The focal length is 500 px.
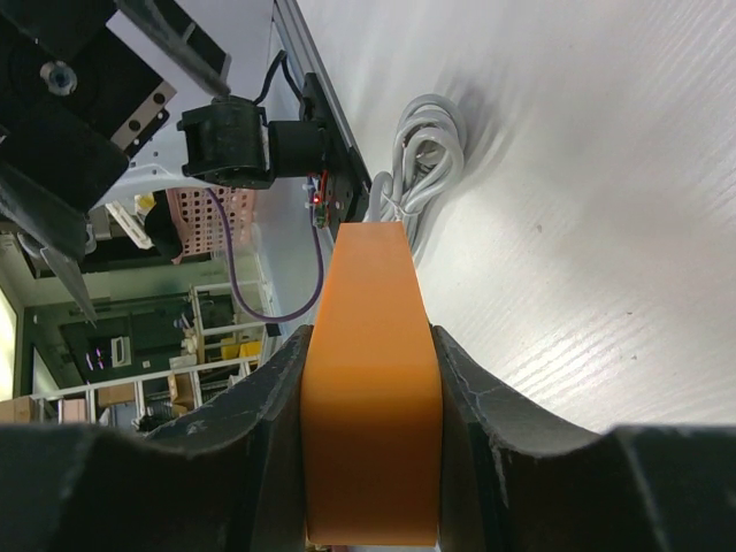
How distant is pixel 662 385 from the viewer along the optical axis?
212mm

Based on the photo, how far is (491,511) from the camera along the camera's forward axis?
64 mm

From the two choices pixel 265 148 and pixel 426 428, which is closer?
pixel 426 428

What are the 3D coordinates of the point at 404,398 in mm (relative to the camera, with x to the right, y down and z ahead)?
(8, 25, 103)

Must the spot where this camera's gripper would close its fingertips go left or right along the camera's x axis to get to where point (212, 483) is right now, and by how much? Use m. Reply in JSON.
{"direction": "left", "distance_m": 0.017}

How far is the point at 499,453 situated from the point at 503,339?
0.868ft

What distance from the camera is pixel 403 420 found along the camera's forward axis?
0.101 meters

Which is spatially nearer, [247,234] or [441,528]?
[441,528]

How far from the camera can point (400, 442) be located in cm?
10.1

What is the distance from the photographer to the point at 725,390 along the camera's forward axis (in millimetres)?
187

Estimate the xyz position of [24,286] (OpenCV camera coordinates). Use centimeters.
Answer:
(-315.3, 10.1, 459.0)

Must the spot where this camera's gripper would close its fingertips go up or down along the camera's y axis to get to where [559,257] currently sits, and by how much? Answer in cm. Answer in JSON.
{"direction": "up", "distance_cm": 2.7}

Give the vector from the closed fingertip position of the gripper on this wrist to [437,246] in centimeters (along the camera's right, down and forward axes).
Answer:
(5.2, -3.9, 22.8)

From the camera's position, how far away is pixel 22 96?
24.7 cm

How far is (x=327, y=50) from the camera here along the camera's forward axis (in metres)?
0.548

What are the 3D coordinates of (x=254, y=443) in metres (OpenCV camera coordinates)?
(-0.016, 0.024, 0.070)

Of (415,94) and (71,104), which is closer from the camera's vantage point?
(71,104)

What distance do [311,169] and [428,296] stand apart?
229 millimetres

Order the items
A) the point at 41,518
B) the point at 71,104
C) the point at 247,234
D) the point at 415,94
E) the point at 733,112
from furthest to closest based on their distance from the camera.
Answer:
the point at 247,234, the point at 415,94, the point at 71,104, the point at 733,112, the point at 41,518

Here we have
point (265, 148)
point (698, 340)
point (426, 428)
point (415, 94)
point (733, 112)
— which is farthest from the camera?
point (265, 148)

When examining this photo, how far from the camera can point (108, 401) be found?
3.706m

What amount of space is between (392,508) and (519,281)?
21.2 centimetres

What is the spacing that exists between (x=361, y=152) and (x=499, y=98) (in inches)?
8.57

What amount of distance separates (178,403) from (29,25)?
402.1cm

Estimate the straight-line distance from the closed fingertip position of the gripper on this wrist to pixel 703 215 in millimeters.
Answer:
140

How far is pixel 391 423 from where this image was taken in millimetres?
101

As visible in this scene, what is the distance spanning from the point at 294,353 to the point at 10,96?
0.230 m
